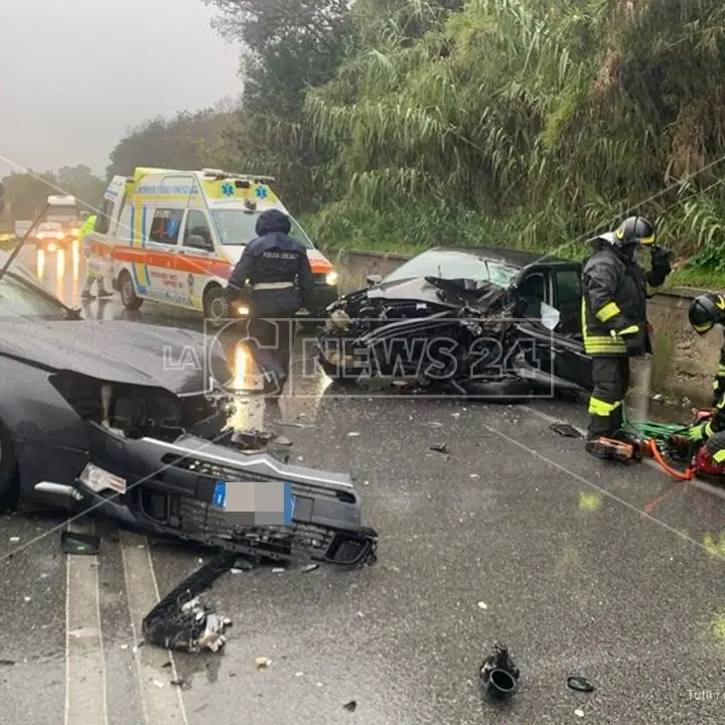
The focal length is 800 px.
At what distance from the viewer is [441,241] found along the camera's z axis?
13586 millimetres

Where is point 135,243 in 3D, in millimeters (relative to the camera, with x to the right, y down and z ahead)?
(-3443, -1809, 12109)

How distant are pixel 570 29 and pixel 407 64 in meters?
5.58

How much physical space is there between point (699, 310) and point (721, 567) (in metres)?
1.95

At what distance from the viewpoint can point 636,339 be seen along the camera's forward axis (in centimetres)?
572

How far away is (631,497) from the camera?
5.05 m

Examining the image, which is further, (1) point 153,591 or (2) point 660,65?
(2) point 660,65

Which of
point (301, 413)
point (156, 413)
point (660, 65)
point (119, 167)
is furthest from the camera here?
point (119, 167)

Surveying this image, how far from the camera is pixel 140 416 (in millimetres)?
4000

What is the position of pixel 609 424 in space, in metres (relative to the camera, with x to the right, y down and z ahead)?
(1.85, 0.46, 5.97)

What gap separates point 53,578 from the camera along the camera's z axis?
11.7ft

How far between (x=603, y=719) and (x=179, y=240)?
9467 mm

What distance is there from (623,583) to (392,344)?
379cm

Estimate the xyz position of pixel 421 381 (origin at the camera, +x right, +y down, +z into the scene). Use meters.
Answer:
(0.55, 0.17, 7.47)

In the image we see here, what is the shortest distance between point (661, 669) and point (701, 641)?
34 cm

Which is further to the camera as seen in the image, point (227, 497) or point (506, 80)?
point (506, 80)

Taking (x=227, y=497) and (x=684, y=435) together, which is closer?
(x=227, y=497)

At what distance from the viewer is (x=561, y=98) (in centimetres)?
1056

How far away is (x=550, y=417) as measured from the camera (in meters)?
7.08

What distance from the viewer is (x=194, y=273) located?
1080 cm

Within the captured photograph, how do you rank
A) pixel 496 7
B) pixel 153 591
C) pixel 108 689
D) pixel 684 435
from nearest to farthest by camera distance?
pixel 108 689 → pixel 153 591 → pixel 684 435 → pixel 496 7

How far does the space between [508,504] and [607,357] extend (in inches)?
66.1

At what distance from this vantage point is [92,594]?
3436mm
